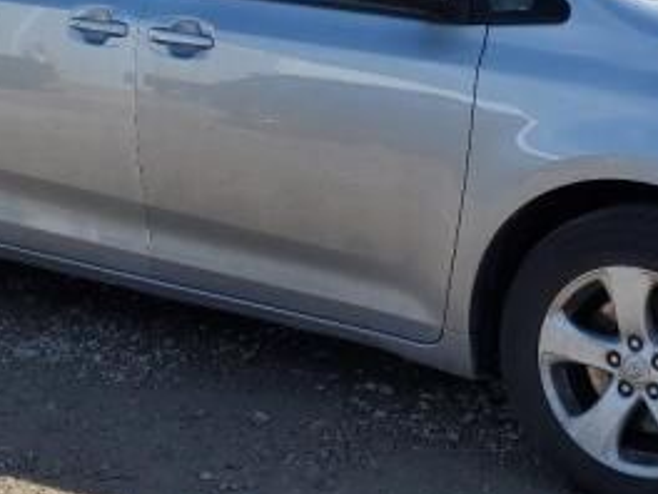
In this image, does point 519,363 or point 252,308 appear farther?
point 252,308

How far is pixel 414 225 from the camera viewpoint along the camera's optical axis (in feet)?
11.5

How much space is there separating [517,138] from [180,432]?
1329 mm

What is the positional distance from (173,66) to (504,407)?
142cm

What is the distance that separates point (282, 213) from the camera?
3.79 meters

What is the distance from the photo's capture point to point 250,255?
3.92m

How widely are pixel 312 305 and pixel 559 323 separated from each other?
32.0 inches

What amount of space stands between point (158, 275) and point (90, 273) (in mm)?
345

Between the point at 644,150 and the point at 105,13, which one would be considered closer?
the point at 644,150

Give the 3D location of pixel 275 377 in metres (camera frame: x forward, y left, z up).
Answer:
(4.28, 0.17, -0.41)

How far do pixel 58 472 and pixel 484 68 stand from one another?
1.55m

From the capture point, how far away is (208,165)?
12.8ft

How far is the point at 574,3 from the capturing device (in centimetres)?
327

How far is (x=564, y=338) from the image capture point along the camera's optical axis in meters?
3.28

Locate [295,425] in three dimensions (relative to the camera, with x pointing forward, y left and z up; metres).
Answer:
(3.91, 0.09, -0.51)

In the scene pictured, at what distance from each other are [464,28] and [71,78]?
1.41m

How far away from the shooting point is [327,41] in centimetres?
364

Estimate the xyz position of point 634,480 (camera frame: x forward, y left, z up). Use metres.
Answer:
(3.21, -0.74, -0.56)

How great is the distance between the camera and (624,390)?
3.22 meters

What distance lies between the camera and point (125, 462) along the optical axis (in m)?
3.68
